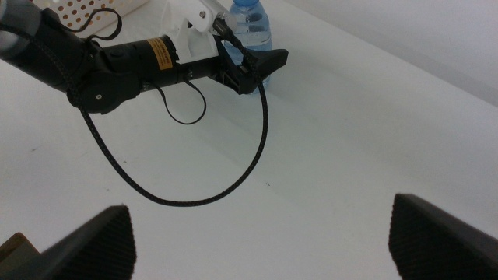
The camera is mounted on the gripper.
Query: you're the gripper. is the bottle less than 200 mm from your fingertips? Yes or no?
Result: no
